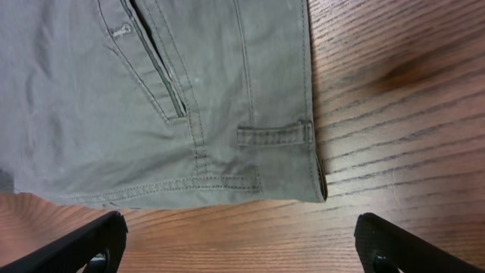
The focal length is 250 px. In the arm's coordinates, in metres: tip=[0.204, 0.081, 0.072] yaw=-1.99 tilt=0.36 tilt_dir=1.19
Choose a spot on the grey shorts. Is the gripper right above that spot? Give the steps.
Grey shorts: pixel (157, 116)
Going straight down, the gripper lands at: (284, 138)
Offset right in the picture ~ -0.105 m
Offset up in the picture ~ 0.000 m
Picture right, in the arm's axes = (cos(yaw), sin(yaw)) = (cos(-1.99), sin(-1.99)) = (-0.407, -0.913)
Picture up, in the arm's axes = (-sin(yaw), cos(yaw)) = (0.913, -0.407)
Move = offset right * picture right + offset up * picture up = -0.105 * (-0.407, -0.913) + 0.000 * (0.913, -0.407) = (0.043, 0.096) m
Target = tip + move = (0.204, 0.081) + (0.043, 0.096) = (0.247, 0.177) m
Length of the move = sqrt(0.043**2 + 0.096**2) = 0.105 m
Lined up (within 0.02 m)? 0.105 >= 0.02, so no
